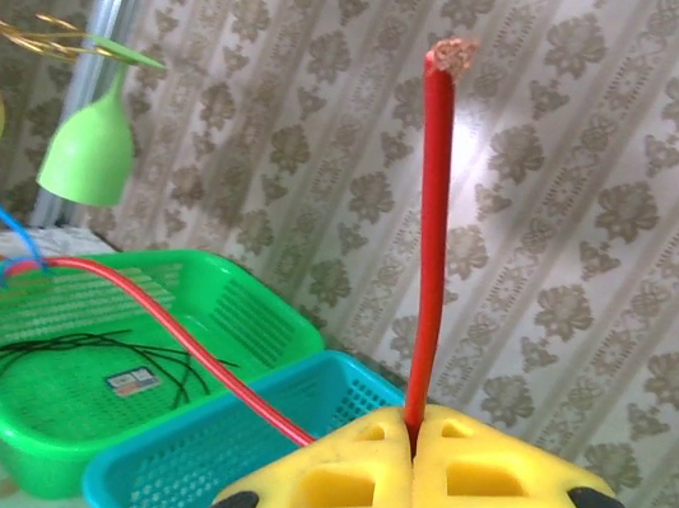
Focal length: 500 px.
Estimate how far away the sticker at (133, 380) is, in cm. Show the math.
Physical size ≈ 4.8 cm
Edges: (111, 389), (153, 374)
Apparent size = √((153 − 111)² + (389 − 374)²) = 45 px
Depth = focal length × physical size ÷ apparent size = 500 × 4.8 ÷ 45 = 53.3 cm
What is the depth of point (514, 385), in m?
0.618
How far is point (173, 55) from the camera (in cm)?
75.1
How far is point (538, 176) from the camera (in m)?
0.583
